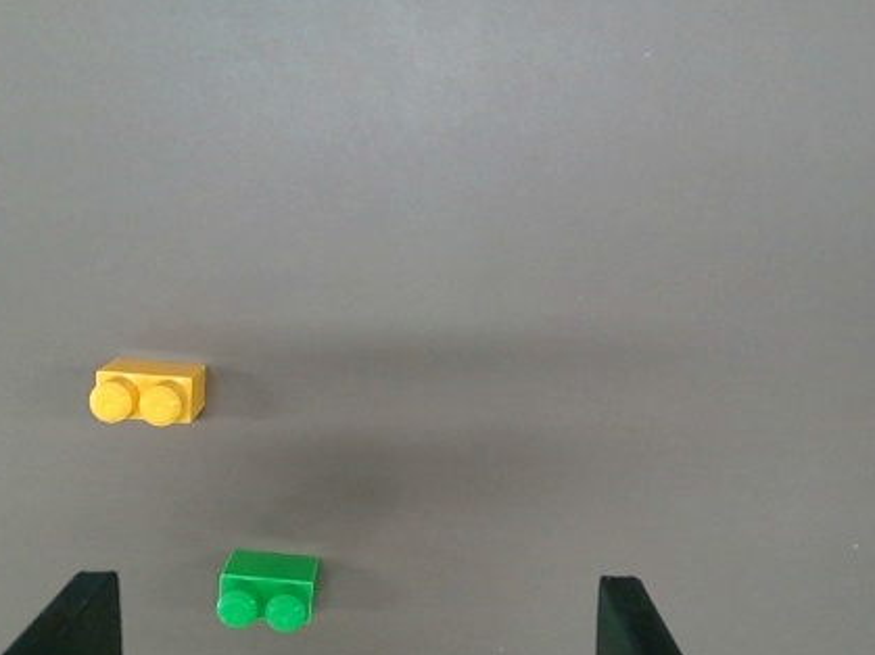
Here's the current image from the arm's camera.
In the picture, does the path from the yellow block at (151,393) to the green brick at (270,587) go down or up? down
Going sideways, which direction moves the gripper toward the green brick at (270,587): right or left? left
Quick check: is the yellow block at (151,393) on the right side of the gripper? Write 1 for yes and 0 for no. 0
